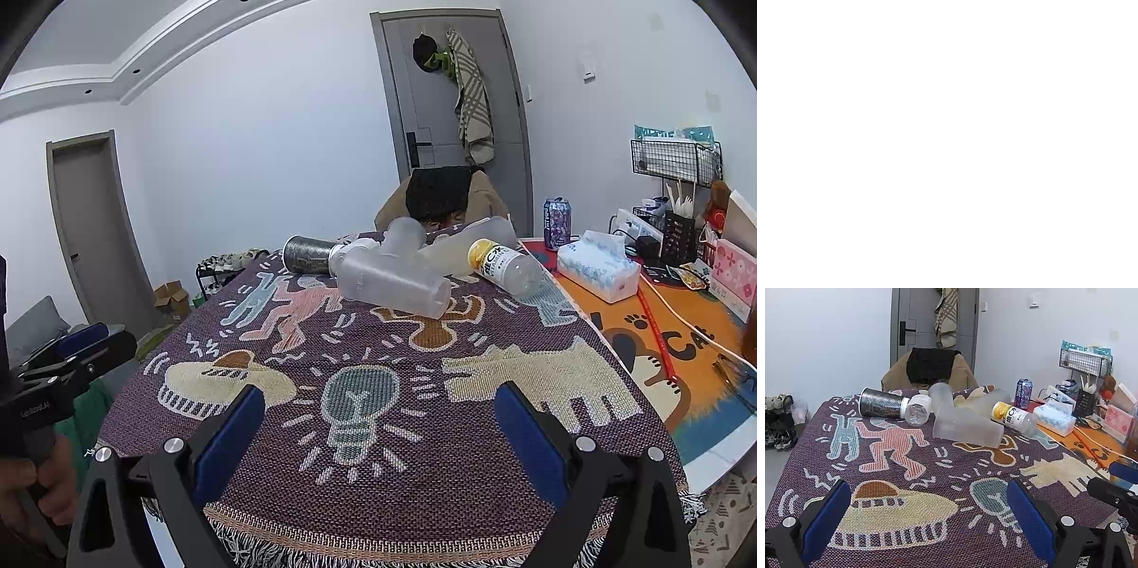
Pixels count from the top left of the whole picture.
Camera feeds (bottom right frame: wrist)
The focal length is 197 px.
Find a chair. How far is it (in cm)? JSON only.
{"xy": [962, 372], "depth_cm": 107.4}
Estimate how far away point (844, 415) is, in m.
0.564
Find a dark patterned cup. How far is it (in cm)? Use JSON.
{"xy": [881, 407], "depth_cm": 53.6}
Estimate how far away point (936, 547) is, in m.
0.214
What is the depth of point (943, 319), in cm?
161.5
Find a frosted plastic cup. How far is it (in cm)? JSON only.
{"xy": [968, 429], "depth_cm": 43.2}
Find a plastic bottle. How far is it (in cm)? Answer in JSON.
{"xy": [1016, 416], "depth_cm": 50.1}
